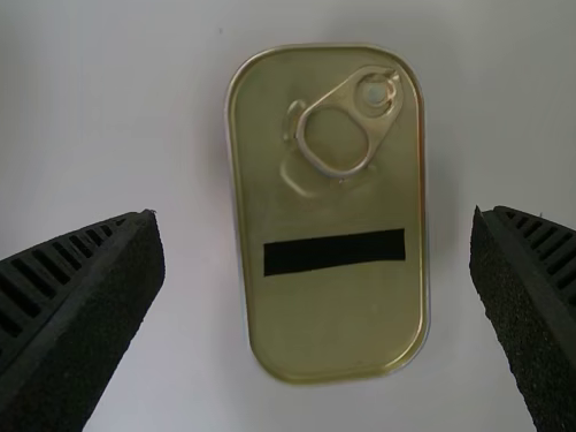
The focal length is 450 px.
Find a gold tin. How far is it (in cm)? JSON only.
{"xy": [331, 332], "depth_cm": 13.6}
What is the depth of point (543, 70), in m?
0.178
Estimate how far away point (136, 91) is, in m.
0.159
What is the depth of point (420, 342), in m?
0.141
